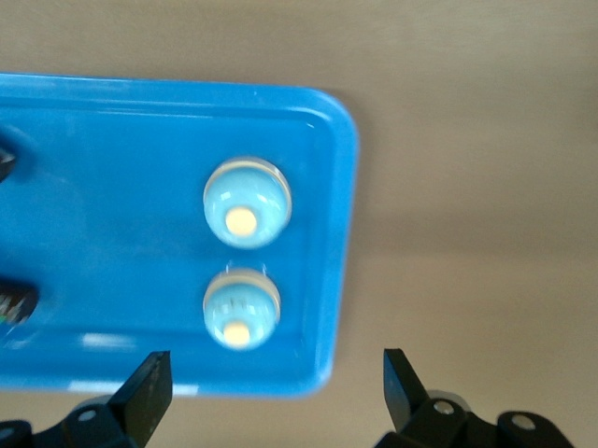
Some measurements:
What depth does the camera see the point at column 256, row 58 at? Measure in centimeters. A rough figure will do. Roughly 24 cm from the viewpoint.
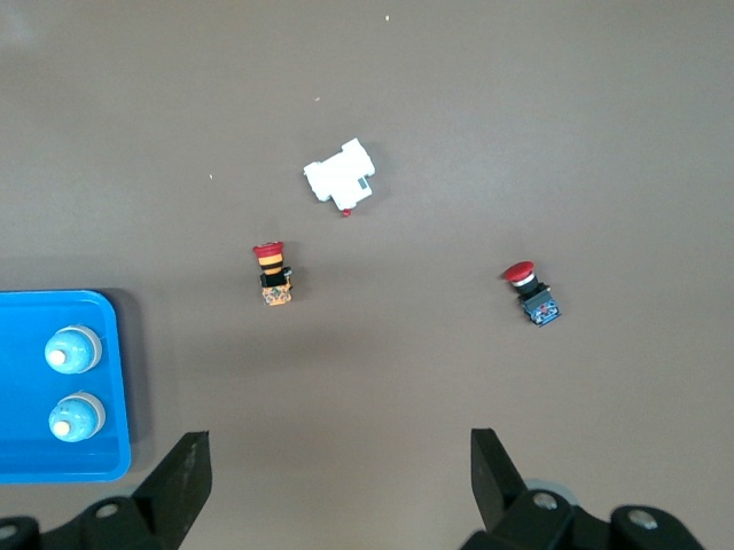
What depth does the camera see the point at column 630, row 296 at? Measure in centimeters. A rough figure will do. Roughly 57 cm from the viewpoint.
